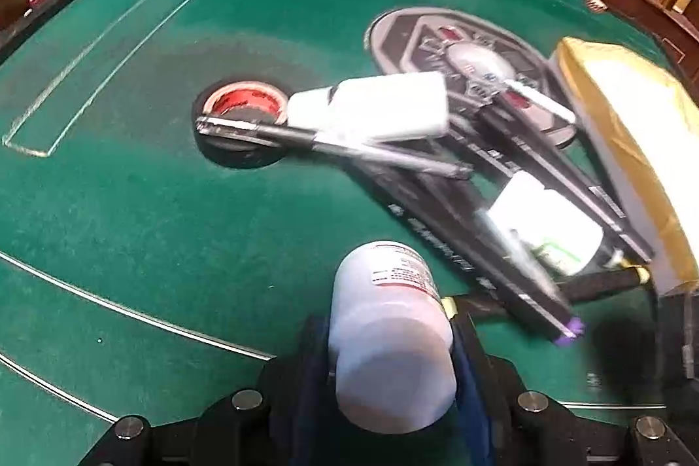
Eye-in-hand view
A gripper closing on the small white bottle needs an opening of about 3.4 centimetres.
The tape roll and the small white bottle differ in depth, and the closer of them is the small white bottle.
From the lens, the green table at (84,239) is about 15.3 centimetres away.
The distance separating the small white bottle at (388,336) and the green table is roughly 15.7 centimetres.
